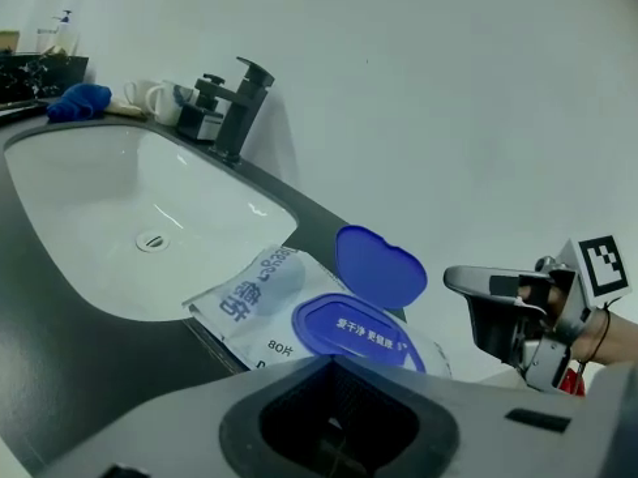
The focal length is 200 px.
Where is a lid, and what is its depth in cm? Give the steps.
Position in the image: (379, 268)
Endpoints: (336, 247), (419, 295)
Size in the image = √((419 − 336)² + (295 − 247)²) = 96 px
Physical size ≈ 10.4 cm
Depth = focal length × physical size / size in the image = 200 × 10.4 / 96 = 21.7 cm
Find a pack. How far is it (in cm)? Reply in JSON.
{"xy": [281, 301], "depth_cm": 13.1}
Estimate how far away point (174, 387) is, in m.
0.076
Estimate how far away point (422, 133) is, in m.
0.321
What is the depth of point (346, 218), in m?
0.431
